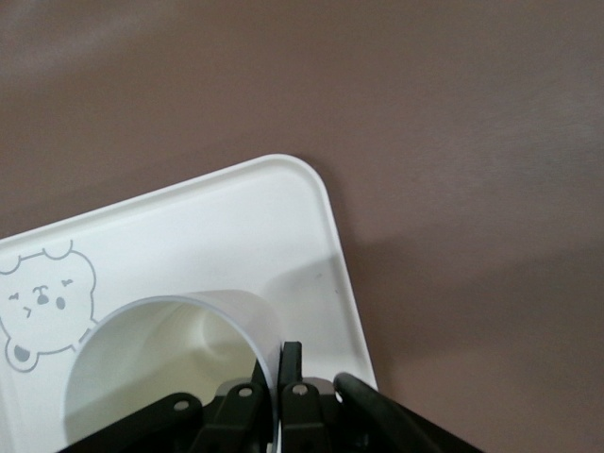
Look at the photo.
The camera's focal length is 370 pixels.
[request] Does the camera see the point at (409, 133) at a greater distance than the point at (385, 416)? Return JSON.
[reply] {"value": true}
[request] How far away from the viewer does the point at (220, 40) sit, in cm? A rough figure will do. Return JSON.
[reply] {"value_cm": 24}
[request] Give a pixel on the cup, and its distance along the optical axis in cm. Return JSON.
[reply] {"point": [159, 368], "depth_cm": 18}
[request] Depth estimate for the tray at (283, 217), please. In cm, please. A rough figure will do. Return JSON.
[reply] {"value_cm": 23}
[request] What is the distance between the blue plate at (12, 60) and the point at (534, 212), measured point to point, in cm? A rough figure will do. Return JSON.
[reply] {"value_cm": null}
